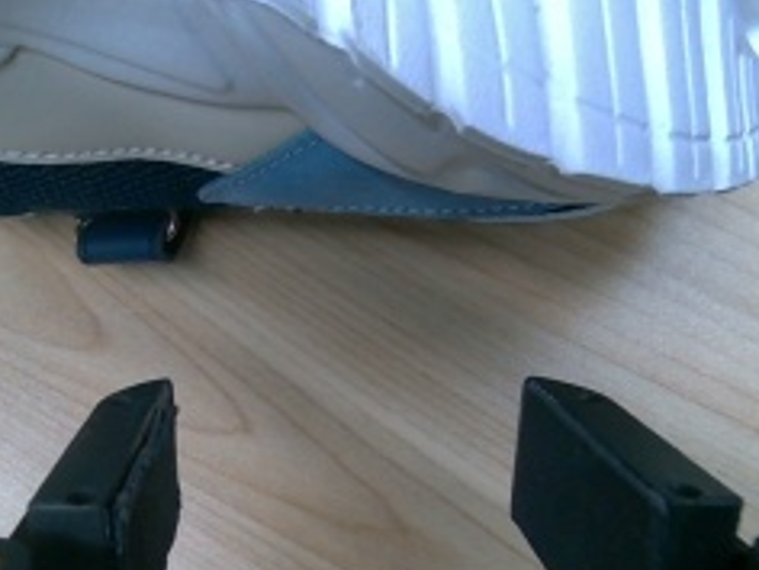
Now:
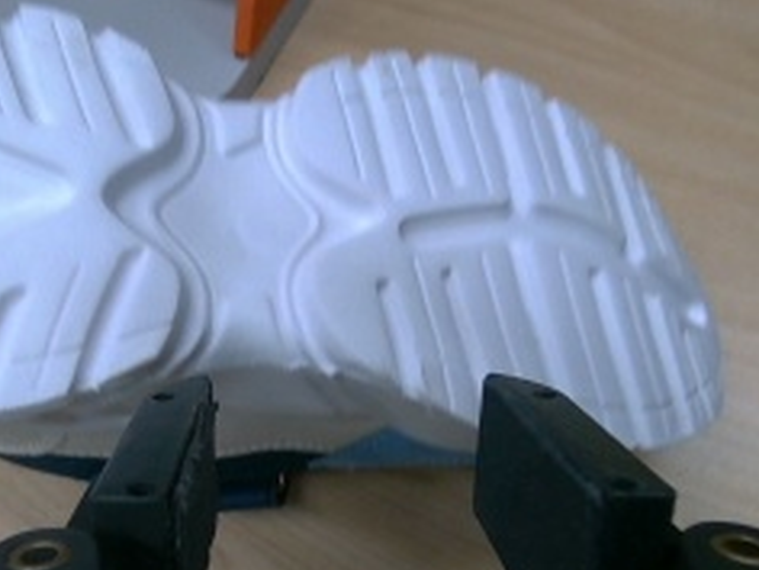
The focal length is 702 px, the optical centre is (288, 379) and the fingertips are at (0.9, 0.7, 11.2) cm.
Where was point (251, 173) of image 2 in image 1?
out of view
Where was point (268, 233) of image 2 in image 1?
out of view
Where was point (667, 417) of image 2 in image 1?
[699, 153]
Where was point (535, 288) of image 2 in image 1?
out of view
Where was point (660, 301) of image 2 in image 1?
[718, 3]
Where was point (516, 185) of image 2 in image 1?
out of view
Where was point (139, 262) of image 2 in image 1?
out of view
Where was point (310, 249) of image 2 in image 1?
out of view
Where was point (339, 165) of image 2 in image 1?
out of view
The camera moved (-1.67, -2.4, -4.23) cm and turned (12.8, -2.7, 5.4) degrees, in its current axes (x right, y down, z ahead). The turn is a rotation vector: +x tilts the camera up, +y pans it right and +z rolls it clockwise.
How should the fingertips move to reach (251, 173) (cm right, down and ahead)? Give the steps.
Match in image 1: out of view, so can't triangulate
Depth by eye ≈ 14.7 cm
Right of the camera = (x − centre x) × depth / focal length = (251 − 288) × 14.7 / 702 = -0.8 cm
Down from the camera = (y − centre y) × depth / focal length = (173 − 379) × 14.7 / 702 = -4.3 cm
From the fingertips = (right, down, depth) − fingertips = (-0.8, -4.3, 14.7) − (0.9, 0.7, 11.2) = (-1.7, -5.0, 3.5) cm
Is that point where the fingertips would close? no
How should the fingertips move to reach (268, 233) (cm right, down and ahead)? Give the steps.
Match in image 1: out of view, so can't triangulate
Depth by eye ≈ 14.2 cm
Right of the camera = (x − centre x) × depth / focal length = (268 − 288) × 14.2 / 702 = -0.4 cm
Down from the camera = (y − centre y) × depth / focal length = (233 − 379) × 14.2 / 702 = -3.0 cm
From the fingertips = (right, down, depth) − fingertips = (-0.4, -3.0, 14.2) − (0.9, 0.7, 11.2) = (-1.3, -3.7, 3.0) cm
Is that point where the fingertips would close? no
